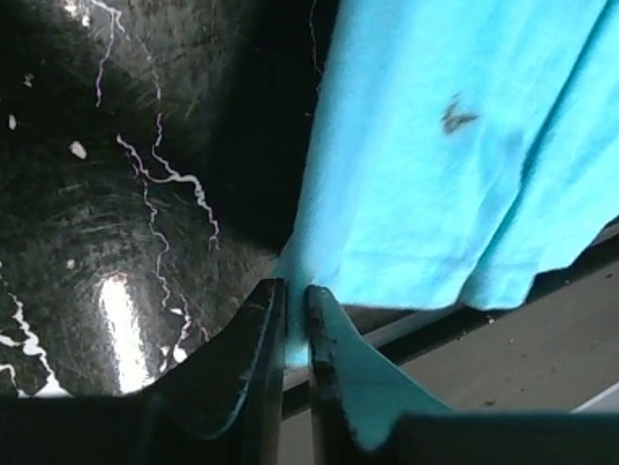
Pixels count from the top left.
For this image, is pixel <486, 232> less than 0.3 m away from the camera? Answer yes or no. Yes
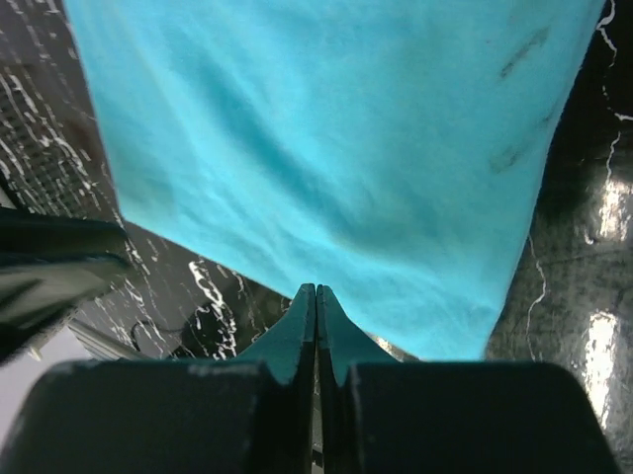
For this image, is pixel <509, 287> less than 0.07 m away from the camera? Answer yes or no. No
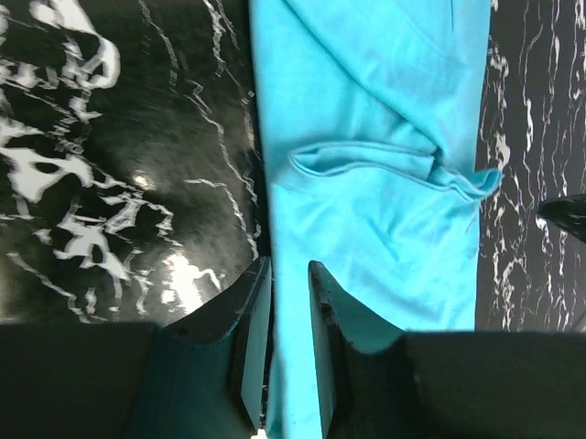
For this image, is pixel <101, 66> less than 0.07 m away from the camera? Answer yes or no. No
